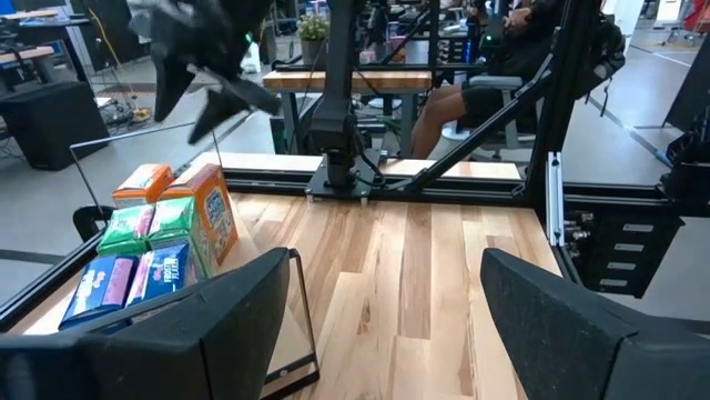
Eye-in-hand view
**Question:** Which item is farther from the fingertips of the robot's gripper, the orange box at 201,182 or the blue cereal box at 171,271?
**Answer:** the orange box

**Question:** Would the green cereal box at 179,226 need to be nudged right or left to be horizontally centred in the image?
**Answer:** right

